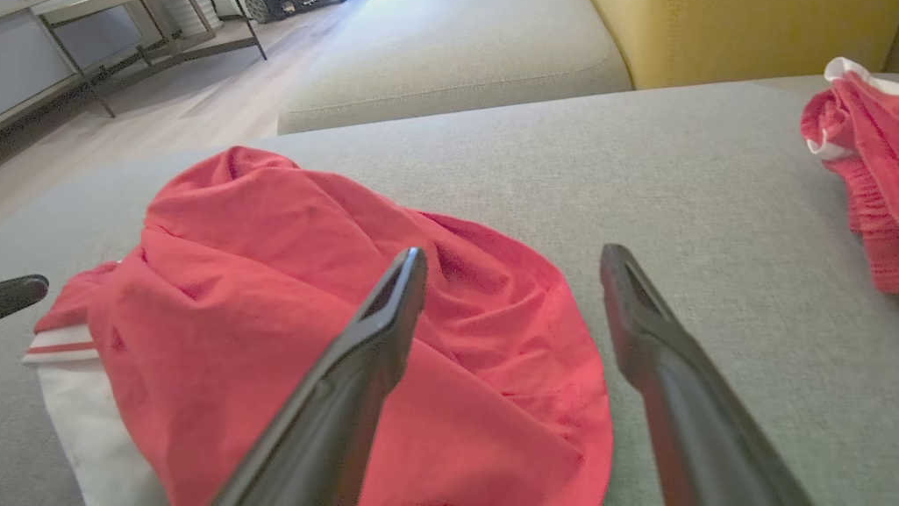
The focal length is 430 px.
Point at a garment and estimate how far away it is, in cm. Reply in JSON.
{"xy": [314, 296], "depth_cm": 18.0}
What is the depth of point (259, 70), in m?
2.04
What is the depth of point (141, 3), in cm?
238.7
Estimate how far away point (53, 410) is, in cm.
17.9
